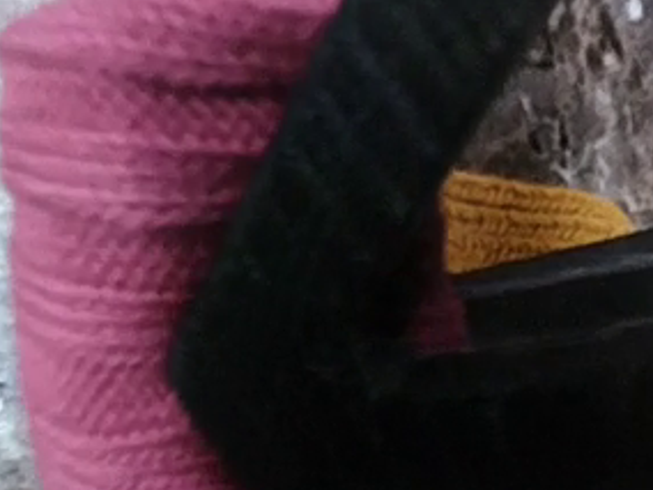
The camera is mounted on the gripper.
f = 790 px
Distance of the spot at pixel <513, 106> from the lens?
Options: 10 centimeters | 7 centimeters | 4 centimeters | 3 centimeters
10 centimeters
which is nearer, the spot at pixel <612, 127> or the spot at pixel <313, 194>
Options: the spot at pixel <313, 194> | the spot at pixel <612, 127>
the spot at pixel <313, 194>
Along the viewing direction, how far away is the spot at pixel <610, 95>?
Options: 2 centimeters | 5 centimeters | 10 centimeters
10 centimeters
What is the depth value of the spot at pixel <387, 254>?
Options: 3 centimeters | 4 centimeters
4 centimeters
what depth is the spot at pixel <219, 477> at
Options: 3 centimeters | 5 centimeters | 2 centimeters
5 centimeters
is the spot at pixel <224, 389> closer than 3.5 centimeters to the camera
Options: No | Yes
No
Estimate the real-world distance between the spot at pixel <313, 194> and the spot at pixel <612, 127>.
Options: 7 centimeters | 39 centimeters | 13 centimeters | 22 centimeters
7 centimeters
